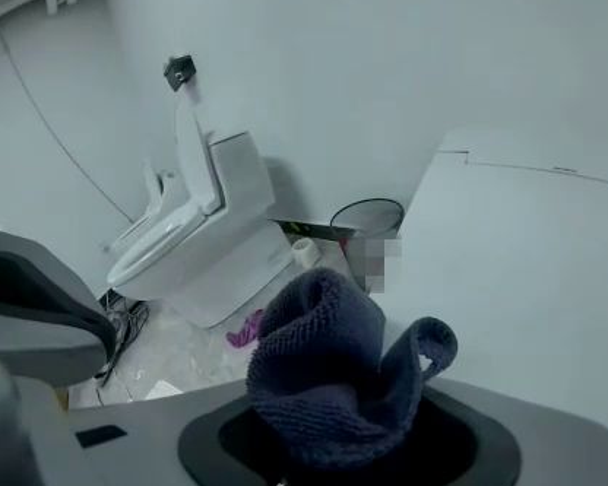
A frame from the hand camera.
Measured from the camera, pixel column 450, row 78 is 38.8 cm away.
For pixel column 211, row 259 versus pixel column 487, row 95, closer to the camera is pixel column 487, row 95.
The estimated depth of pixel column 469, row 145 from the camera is 27.4 cm.
